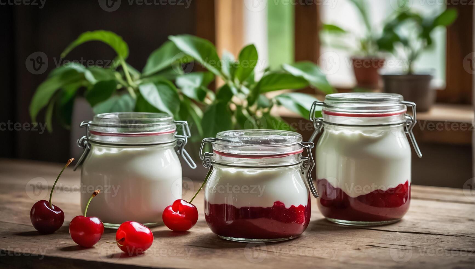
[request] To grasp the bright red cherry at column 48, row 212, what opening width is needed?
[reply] about 2.6 cm
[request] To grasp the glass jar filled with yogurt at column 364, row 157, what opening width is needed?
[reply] about 8.3 cm
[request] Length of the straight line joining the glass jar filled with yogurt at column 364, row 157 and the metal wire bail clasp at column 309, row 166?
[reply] about 4.5 cm
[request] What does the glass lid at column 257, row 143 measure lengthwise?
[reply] about 6.6 cm
